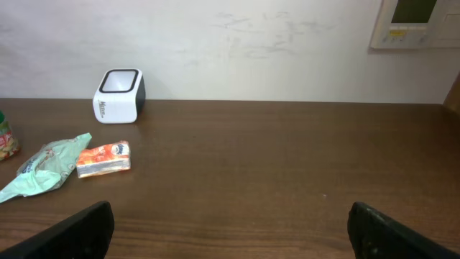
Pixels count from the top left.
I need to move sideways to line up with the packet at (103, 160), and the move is 19.2 centimetres to the left.
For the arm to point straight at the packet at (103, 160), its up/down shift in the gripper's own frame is 12.1 centimetres down.
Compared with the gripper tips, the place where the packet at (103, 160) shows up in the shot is higher.
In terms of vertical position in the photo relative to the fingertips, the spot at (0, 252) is further down.
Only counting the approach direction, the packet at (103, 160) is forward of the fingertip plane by 22.9 centimetres.
